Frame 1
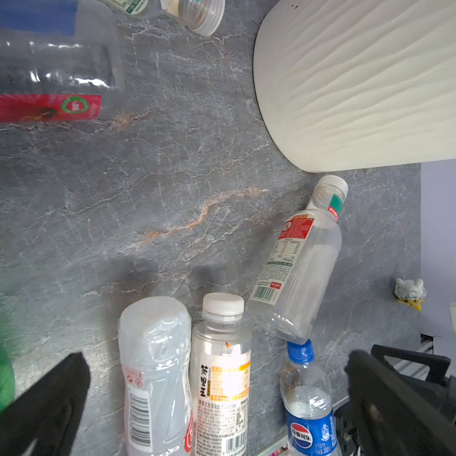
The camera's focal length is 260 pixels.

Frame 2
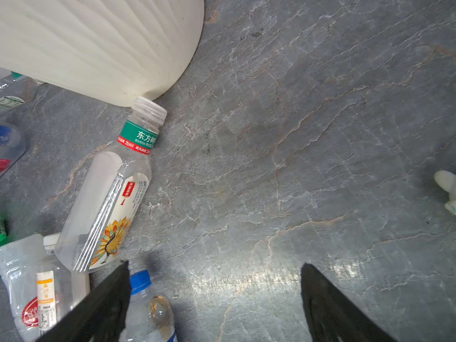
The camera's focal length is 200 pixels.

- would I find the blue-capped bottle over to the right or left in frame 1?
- right
